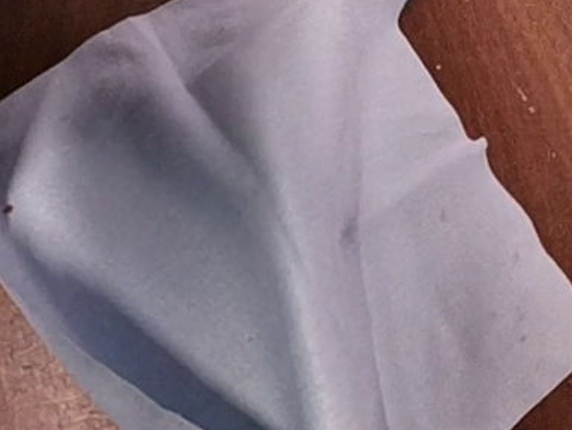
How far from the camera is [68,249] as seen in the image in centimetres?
9.8

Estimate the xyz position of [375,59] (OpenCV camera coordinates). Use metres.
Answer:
(0.021, -0.036, 0.114)

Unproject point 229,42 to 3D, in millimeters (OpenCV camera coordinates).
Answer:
(-13, -40, 113)

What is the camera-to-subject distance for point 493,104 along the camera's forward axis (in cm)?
11.5

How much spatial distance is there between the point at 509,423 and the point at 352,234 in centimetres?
5.4

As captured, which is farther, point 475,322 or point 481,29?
point 481,29

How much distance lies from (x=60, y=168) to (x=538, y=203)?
0.11 meters

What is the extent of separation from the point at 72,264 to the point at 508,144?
0.332 ft

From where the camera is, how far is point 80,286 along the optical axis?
9.7 cm

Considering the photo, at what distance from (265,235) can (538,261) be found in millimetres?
61

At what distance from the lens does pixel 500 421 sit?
0.10 meters

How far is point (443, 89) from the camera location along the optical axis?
0.12 metres

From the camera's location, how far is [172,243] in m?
0.10

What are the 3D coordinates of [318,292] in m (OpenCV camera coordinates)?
(0.006, 0.015, 0.097)

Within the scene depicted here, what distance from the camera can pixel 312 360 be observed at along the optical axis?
93 mm

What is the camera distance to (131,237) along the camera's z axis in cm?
10.0

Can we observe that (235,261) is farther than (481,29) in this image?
No

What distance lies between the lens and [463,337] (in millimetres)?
100

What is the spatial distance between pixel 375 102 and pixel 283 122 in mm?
22

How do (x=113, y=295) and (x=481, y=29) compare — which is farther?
(x=481, y=29)

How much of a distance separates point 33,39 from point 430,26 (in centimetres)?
10.0
